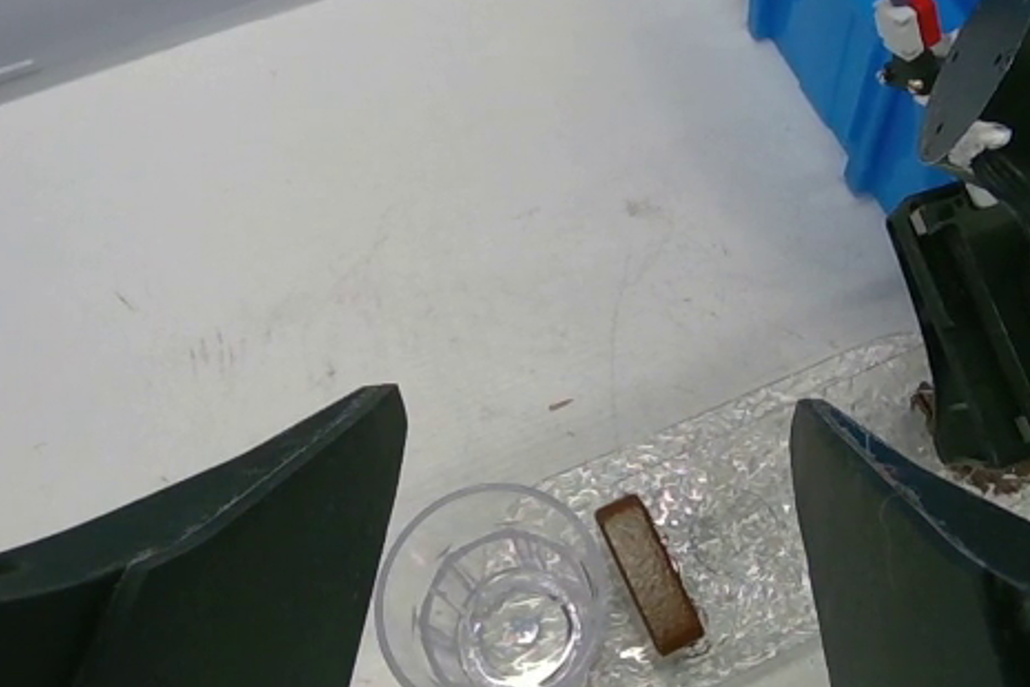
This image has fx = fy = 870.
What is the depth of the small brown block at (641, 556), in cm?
31.5
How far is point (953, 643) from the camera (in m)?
0.07
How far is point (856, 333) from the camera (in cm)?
46.1
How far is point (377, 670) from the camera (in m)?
0.39
